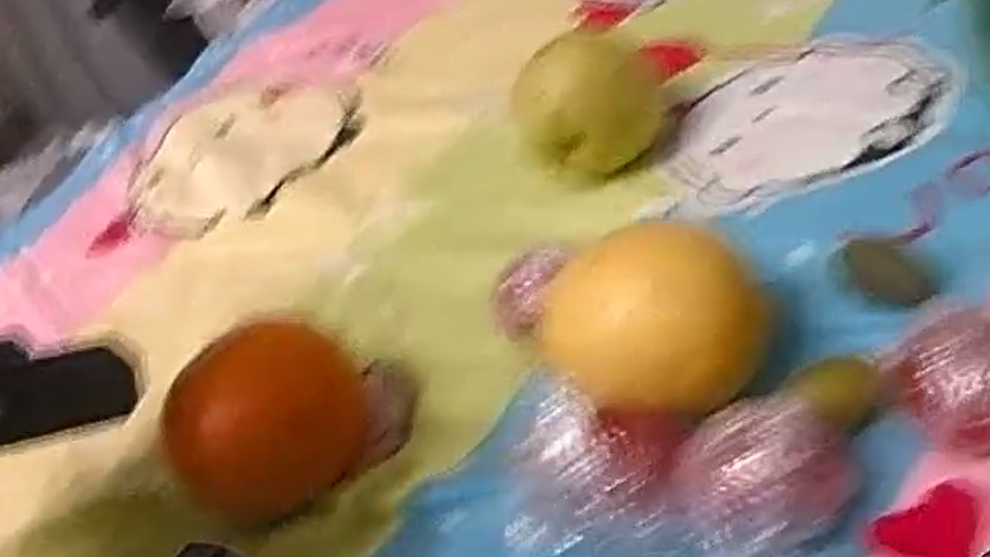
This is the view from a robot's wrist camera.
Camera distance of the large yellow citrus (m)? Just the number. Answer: 0.22
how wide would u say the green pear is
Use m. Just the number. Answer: 0.05
